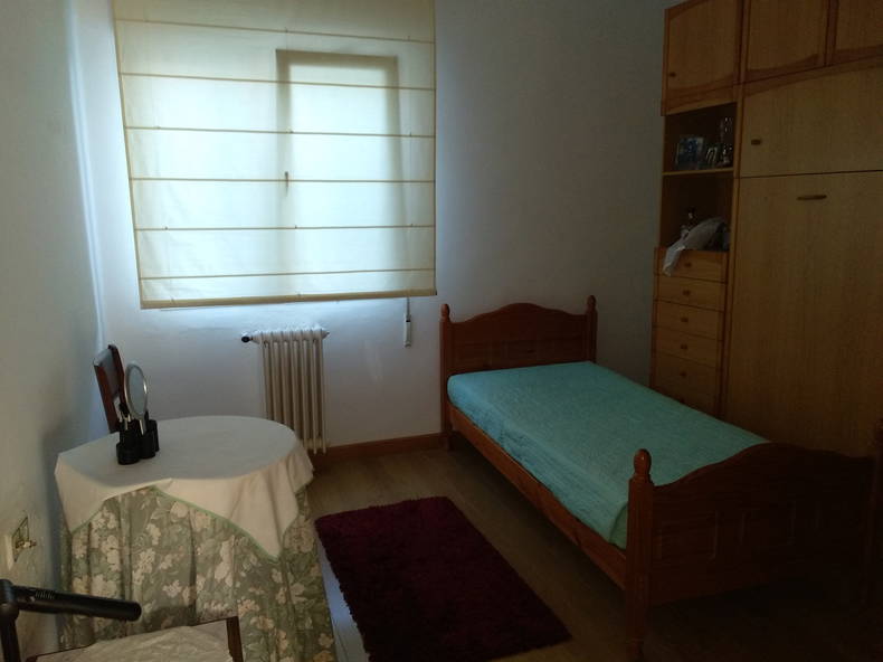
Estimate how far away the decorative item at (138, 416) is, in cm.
182.9
